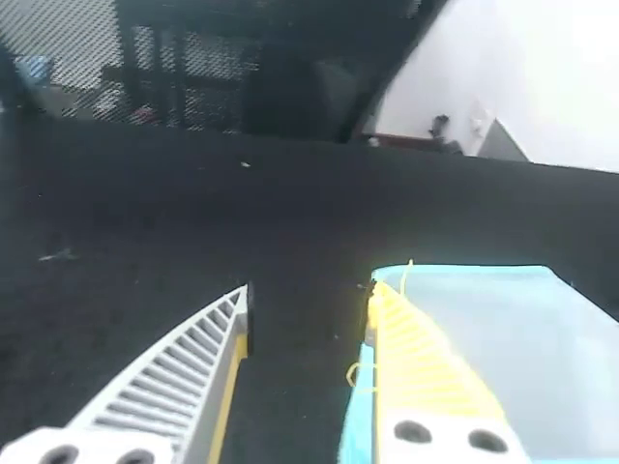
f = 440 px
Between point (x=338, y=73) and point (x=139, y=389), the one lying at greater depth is point (x=338, y=73).
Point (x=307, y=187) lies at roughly 41.9 cm from the camera.
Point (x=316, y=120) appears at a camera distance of 54.5 cm.
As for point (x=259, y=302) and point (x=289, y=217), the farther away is point (x=289, y=217).
